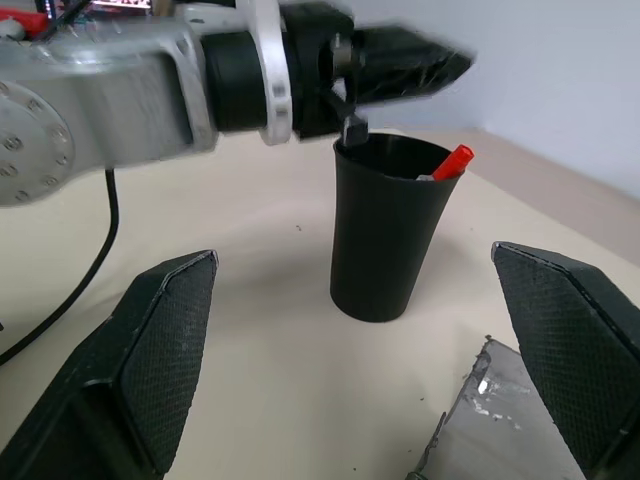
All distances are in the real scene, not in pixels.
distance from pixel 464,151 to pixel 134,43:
17 centimetres
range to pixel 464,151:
22 centimetres
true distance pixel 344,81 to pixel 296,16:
3 centimetres
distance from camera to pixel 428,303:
30 centimetres
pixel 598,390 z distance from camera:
6 centimetres
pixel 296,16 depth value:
17 centimetres
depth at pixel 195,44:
16 centimetres
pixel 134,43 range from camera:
15 centimetres
